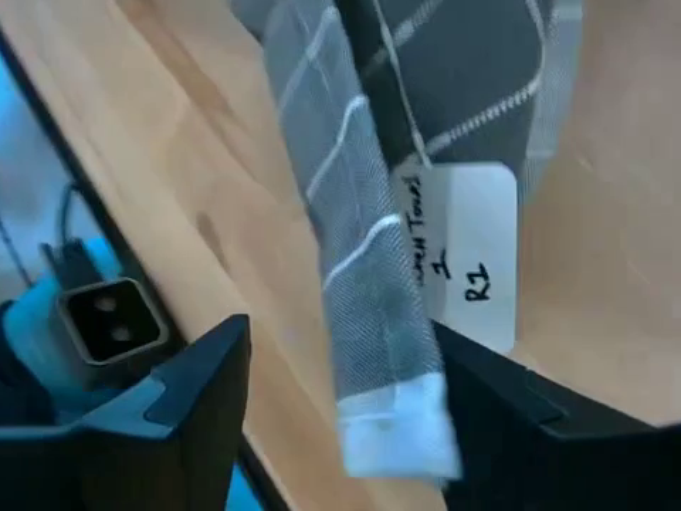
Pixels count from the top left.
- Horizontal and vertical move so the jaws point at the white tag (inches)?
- Needs 1.6 in to the right and 0.1 in up to point at the white tag.
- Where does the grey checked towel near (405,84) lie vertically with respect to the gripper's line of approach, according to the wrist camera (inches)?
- Looks like 2.2 in up.
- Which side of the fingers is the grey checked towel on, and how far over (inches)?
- Best guess: 0.9 in to the right.
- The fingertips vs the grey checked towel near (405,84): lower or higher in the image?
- The fingertips are lower in the image.
